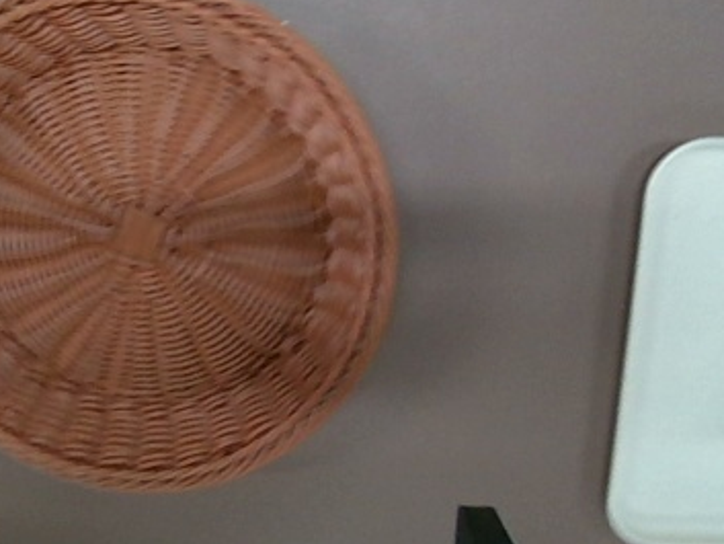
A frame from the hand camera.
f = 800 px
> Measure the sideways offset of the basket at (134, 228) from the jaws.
78 mm left
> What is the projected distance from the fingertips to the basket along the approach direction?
approx. 324 mm
